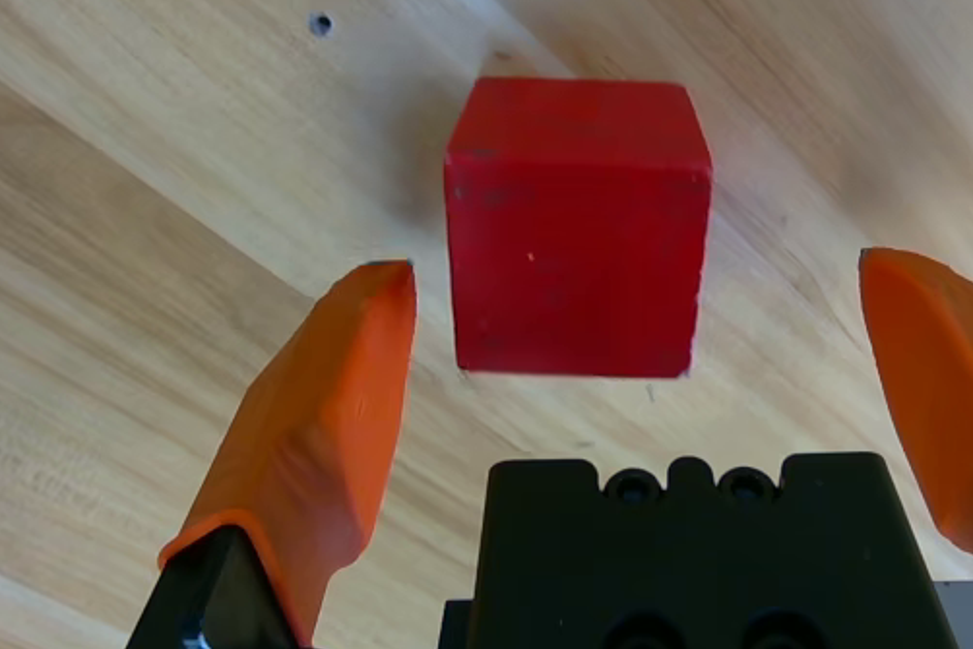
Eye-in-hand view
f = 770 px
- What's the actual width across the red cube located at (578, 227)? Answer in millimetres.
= 39
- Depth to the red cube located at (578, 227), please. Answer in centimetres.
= 11.6
